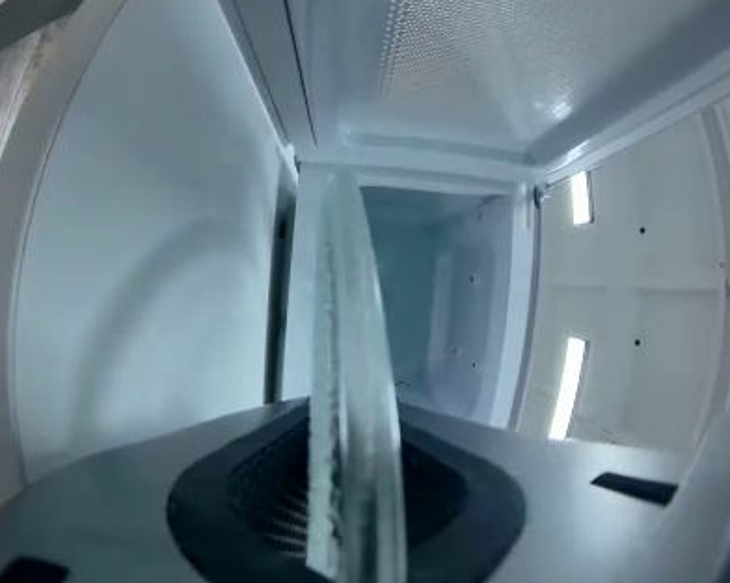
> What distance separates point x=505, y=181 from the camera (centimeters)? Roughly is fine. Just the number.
24
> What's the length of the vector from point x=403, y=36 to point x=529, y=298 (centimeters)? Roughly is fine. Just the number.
25
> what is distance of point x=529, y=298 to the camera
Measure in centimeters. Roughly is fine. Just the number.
26
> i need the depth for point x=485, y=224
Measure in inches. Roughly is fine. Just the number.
12
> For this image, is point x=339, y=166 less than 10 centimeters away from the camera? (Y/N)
N
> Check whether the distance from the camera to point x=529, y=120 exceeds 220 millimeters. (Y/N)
N
